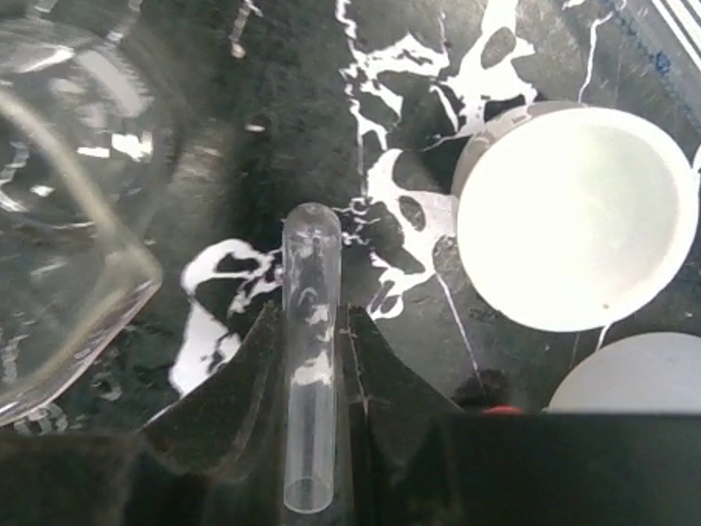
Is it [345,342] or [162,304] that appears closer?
[345,342]

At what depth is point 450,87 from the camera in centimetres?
15.3

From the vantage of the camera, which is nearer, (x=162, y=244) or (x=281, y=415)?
(x=281, y=415)

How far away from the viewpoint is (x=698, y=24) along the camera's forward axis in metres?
0.148

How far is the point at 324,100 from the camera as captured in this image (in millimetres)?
152

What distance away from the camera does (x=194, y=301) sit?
0.171 metres

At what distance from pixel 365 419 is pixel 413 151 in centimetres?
8.9

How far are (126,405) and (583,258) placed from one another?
0.407ft

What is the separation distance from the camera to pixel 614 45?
15.2 centimetres

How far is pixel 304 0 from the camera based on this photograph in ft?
0.469

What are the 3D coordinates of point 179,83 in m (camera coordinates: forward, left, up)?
(0.148, 0.039, 0.041)

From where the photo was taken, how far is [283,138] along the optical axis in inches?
6.11

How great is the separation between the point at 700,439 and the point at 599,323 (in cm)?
10.9

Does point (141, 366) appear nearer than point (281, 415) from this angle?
No

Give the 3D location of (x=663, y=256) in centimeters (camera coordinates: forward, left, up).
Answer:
(13.2, -6.0, 0.1)

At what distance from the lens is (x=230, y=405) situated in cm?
8.8

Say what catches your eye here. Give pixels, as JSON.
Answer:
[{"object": "small clear glass tube", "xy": [312, 259]}]

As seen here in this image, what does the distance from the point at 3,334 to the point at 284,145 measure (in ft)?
0.292
